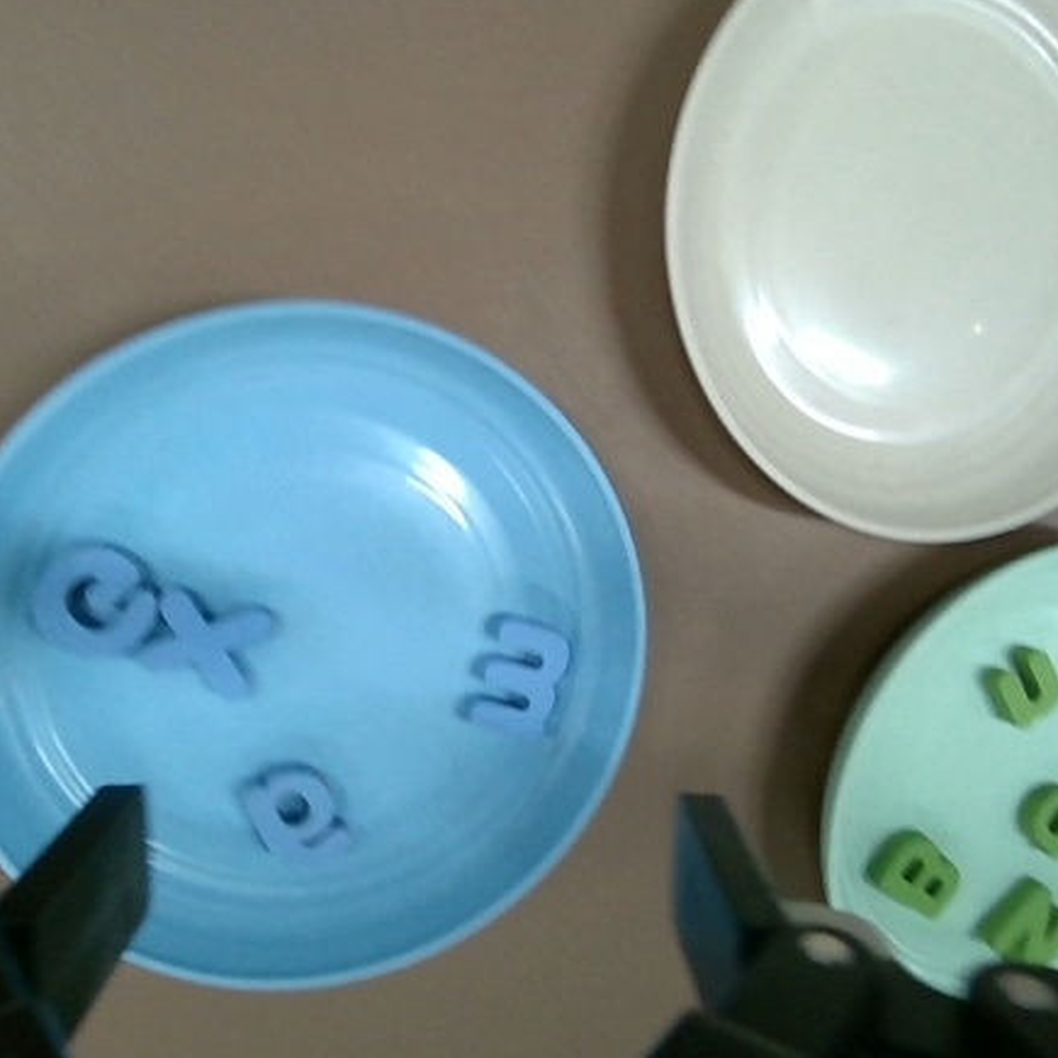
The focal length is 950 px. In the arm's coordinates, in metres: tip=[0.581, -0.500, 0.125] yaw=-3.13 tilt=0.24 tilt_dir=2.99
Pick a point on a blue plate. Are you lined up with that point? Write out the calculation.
Blue plate: at (370, 704)
Where the gripper would land: (341, 640)
Offset right in the image: about 0.008 m
Offset up in the image: about -0.021 m
Image right, in the arm's axes = (cos(yaw), sin(yaw)) = (cos(-3.13), sin(-3.13)) = (-1.000, -0.012)
Image up, in the arm's axes = (-sin(yaw), cos(yaw)) = (0.012, -1.000)
Move = offset right * image right + offset up * image up = 0.008 * (-1.000, -0.012) + (-0.021) * (0.012, -1.000) = (-0.008, 0.021) m
New position = tip + move = (0.581, -0.500) + (-0.008, 0.021) = (0.573, -0.479) m
Length of the move = sqrt((-0.008)^2 + 0.021^2) = 0.022 m
Lined up (within 0.02 m)? 0.022 >= 0.02, so no
